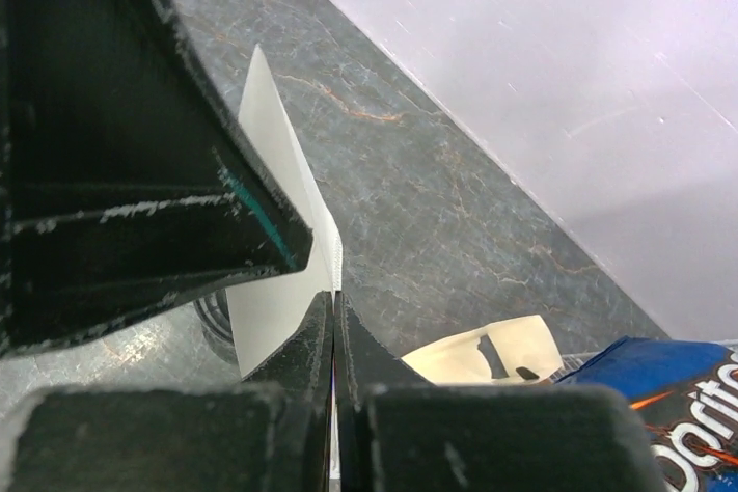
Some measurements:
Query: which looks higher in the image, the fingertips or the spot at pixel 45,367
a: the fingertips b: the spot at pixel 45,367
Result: a
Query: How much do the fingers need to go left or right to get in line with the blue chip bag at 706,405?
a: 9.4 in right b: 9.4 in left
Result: a
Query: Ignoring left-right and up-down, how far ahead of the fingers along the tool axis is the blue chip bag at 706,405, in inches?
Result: 0.8 in
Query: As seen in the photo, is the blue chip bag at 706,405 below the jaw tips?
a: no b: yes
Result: b
